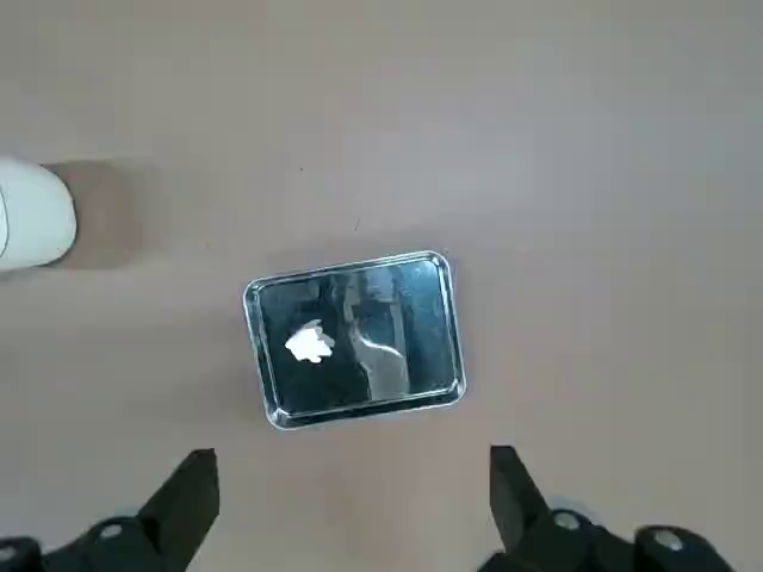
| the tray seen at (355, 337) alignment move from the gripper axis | left: 0.029 metres; down: 0.062 metres |
